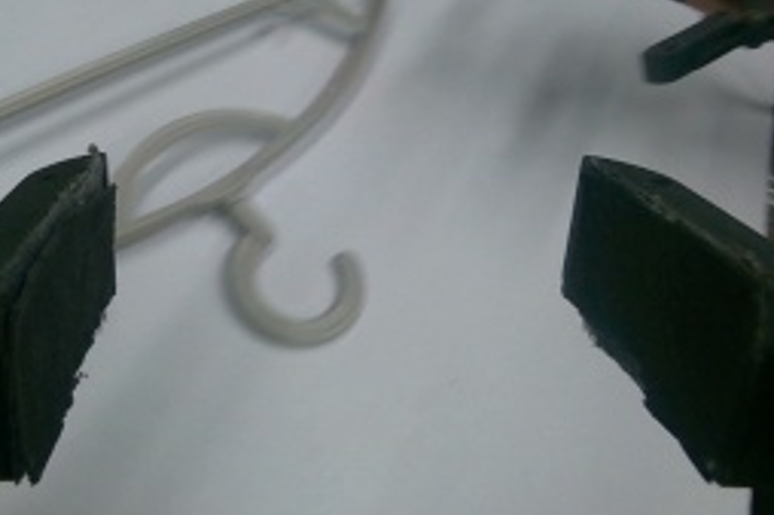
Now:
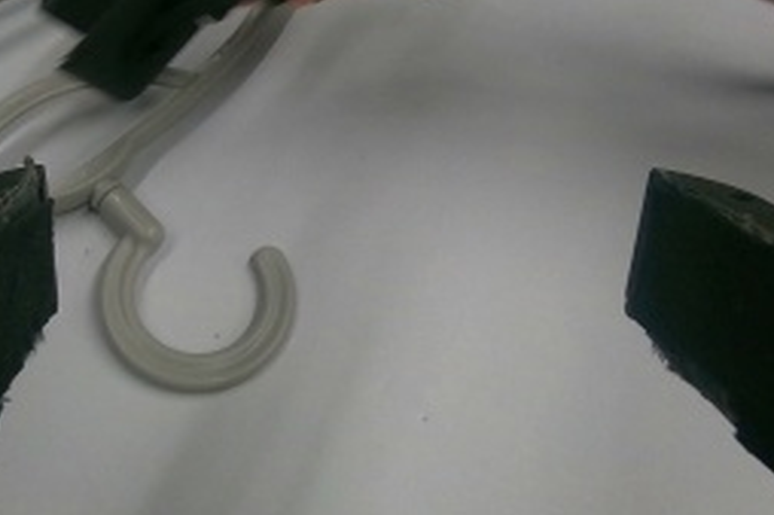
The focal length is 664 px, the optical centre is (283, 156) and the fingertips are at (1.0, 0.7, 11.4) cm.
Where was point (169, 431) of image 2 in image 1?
[274, 372]
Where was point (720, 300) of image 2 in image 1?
[634, 273]
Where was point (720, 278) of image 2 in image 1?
[635, 262]
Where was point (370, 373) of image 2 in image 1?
[416, 346]
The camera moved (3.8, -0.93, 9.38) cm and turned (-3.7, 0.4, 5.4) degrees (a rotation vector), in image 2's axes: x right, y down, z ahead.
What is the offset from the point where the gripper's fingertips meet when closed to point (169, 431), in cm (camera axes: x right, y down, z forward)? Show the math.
Match in image 1: (274, 372)
Lens distortion: small
Without the rotation = (274, 372) rotated by (3.7, -0.4, -5.4) degrees = (288, 326)
Shift in x = 288 − 169 = 119 px
Pixels from centre = 288 − 283 = 5 px
Depth = (focal length × move right − pixels from centre × move ahead) ÷ shift = (664 × 3.8 − 5 × 9.38) ÷ 119 = (2523.2 − 46.9) ÷ 119 = 2476.3 ÷ 119 = 20.8 cm
Right of the camera = (x − centre x) × depth ÷ focal length = (169 − 283) × 20.8 ÷ 664 = -3.6 cm
Down from the camera = (y − centre y) × depth ÷ focal length = (431 − 156) × 20.8 ÷ 664 = 8.6 cm
Offset = (right, down, depth) − fingertips = (-3.6, 8.6, 20.8) − (1.0, 0.7, 11.4) = (-4.6, 7.9, 9.4) cm
If I closed now, would that point be between the fingertips? no
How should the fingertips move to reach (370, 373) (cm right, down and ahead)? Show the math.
Match in image 1: (416, 346)
Lens distortion: small
Without the rotation = (416, 346) rotated by (3.7, -0.4, -5.4) degrees = (424, 287)
Shift in y = 287 − 373 = -86 px
Pixels from centre = 287 − 156 = 131 px
Depth = (focal length × move down − pixels from centre × move ahead) ÷ shift = (664 × (-0.93) − 131 × 9.38) ÷ (-86) = (-617.52 − 1228.78) ÷ (-86) = -1846.3 ÷ (-86) = 21.5 cm
Right of the camera = (x − centre x) × depth ÷ focal length = (370 − 283) × 21.5 ÷ 664 = 2.8 cm
Down from the camera = (y − centre y) × depth ÷ focal length = (373 − 156) × 21.5 ÷ 664 = 7.0 cm
Offset = (right, down, depth) − fingertips = (2.8, 7.0, 21.5) − (1.0, 0.7, 11.4) = (1.8, 6.3, 10.1) cm
If I closed now, would that point be between the fingertips? no
